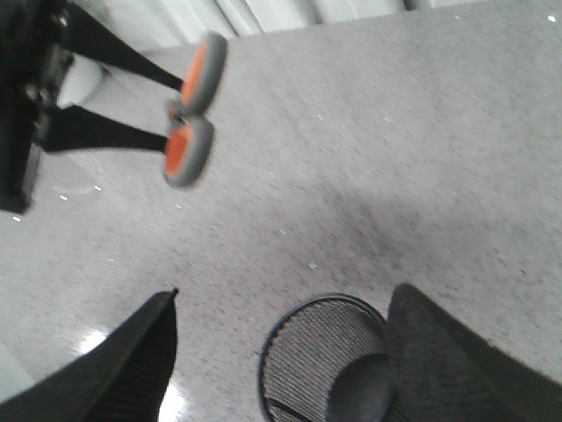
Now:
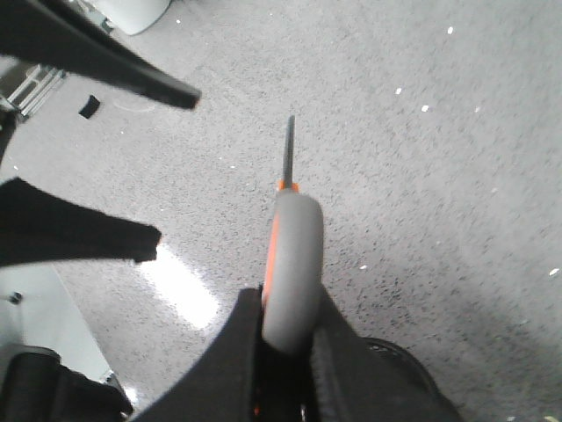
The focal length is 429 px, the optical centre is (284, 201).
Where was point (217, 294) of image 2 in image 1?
hidden
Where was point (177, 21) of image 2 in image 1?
[112, 92]
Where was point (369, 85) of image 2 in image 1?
[297, 117]
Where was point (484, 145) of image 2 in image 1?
[400, 146]
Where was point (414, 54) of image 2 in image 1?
[331, 86]
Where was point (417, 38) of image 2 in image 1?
[333, 74]
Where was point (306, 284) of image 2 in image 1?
moved
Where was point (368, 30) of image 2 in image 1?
[290, 74]
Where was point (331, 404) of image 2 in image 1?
on the gripper
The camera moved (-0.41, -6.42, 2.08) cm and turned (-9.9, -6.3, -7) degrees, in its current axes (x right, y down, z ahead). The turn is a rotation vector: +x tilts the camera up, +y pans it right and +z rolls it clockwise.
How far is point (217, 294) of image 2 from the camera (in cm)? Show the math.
In image 1: hidden, so can't triangulate
Depth by eye ≈ 46.1 cm
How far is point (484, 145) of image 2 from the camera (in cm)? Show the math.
In image 1: (400, 146)
Lens distortion: small
Without the rotation = (400, 146) rotated by (9.9, 6.3, 7) degrees = (469, 84)
Disparity in y = 84 - 145 = -61 px
Pixels from centre = 84 - 201 = -117 px
Depth = (focal length · move down - pixels from centre · move ahead) / disparity = (429 · (-6.42) - (-117) · 2.08) / (-61) = (-2754.18 - (-243.36)) / (-61) = -2510.82 / (-61) = 41.2 cm
